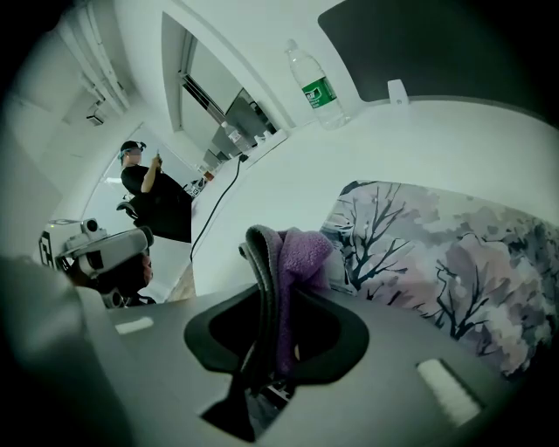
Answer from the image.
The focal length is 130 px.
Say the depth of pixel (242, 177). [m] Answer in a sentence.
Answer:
I'd estimate 0.482 meters.
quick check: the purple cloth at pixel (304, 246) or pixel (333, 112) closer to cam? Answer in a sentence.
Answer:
Pretty sure it's the purple cloth at pixel (304, 246).
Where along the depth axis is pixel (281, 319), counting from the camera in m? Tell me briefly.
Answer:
0.083 meters.
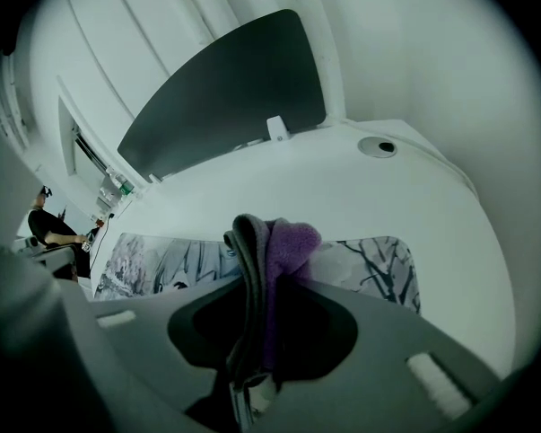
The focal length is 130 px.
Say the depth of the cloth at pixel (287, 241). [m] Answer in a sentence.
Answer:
I'd estimate 0.104 meters.
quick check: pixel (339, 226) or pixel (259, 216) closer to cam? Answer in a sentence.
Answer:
Pretty sure it's pixel (339, 226).
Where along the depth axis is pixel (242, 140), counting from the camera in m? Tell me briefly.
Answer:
0.320 meters.
